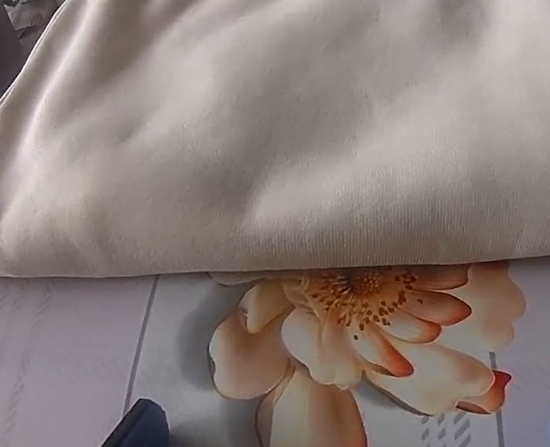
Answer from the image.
**Question:** Not the pixel distance, the real one: how far is the large beige garment at (x=421, y=110) from pixel (x=331, y=36)?
**Answer:** 4.7cm

**Question:** Not the pixel distance, the real one: how far is pixel (x=152, y=190) from pixel (x=131, y=81)?
**Answer:** 6.4cm

**Question:** Not the pixel distance, the real one: how far is pixel (x=56, y=5) from pixel (x=96, y=111)?
**Answer:** 181.3cm

**Question:** Not the pixel distance, the real one: how far is pixel (x=383, y=349) from pixel (x=202, y=331)?
**Answer:** 5.1cm

**Question:** I want to know how far the large beige garment at (x=421, y=110) is from the camera.
**Answer:** 13.5cm

**Question:** Which is the more distant of pixel (x=152, y=190) and pixel (x=56, y=5)?
**Answer:** pixel (x=56, y=5)

